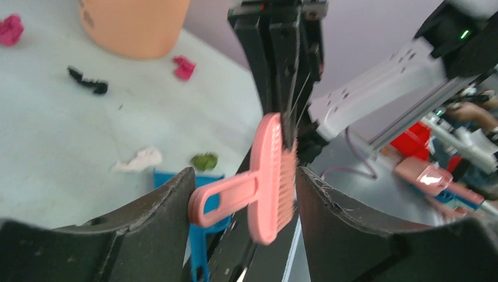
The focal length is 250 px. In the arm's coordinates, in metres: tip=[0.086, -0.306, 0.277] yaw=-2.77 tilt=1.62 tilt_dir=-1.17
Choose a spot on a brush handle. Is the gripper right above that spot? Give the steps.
Brush handle: at (235, 189)
Where the gripper would land: (235, 188)
Error right in the picture ≈ 0.002 m
Error up in the picture ≈ 0.002 m
Picture right, in the arm's axes = (cos(yaw), sin(yaw)) = (cos(-2.77), sin(-2.77)) = (-0.932, -0.363)
Picture up, in the arm's axes = (-sin(yaw), cos(yaw)) = (0.363, -0.932)
Move = error right × picture right + error up × picture up = 0.002 × (-0.932, -0.363) + 0.002 × (0.363, -0.932) = (-0.001, -0.003) m
New position = tip + move = (0.086, -0.306) + (-0.001, -0.003) = (0.085, -0.309) m
Distance to move = √((-0.001)² + (-0.003)²) = 0.003 m
Lined up (within 0.02 m)? 0.003 < 0.02, so yes
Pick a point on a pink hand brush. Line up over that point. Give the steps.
Pink hand brush: at (258, 189)
Where the gripper would land: (235, 188)
Error right in the picture ≈ 0.027 m
Error up in the picture ≈ 0.019 m
Picture right, in the arm's axes = (cos(yaw), sin(yaw)) = (cos(-2.77), sin(-2.77)) = (-0.932, -0.363)
Picture up, in the arm's axes = (-sin(yaw), cos(yaw)) = (0.363, -0.932)
Move = error right × picture right + error up × picture up = 0.027 × (-0.932, -0.363) + 0.019 × (0.363, -0.932) = (-0.018, -0.028) m
New position = tip + move = (0.086, -0.306) + (-0.018, -0.028) = (0.068, -0.334) m
Distance to move = √((-0.018)² + (-0.028)²) = 0.033 m
Lined up before moving (within 0.02 m)? 0.033 ≥ 0.02, so no
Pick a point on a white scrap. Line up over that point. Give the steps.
White scrap: at (147, 158)
Where the gripper would land: (235, 188)
Error right in the picture ≈ -0.068 m
Error up in the picture ≈ 0.176 m
Picture right, in the arm's axes = (cos(yaw), sin(yaw)) = (cos(-2.77), sin(-2.77)) = (-0.932, -0.363)
Picture up, in the arm's axes = (-sin(yaw), cos(yaw)) = (0.363, -0.932)
Move = error right × picture right + error up × picture up = -0.068 × (-0.932, -0.363) + 0.176 × (0.363, -0.932) = (0.127, -0.139) m
New position = tip + move = (0.086, -0.306) + (0.127, -0.139) = (0.213, -0.445) m
Distance to move = √(0.127² + (-0.139)²) = 0.188 m
Lined up before moving (within 0.02 m)? 0.188 ≥ 0.02, so no
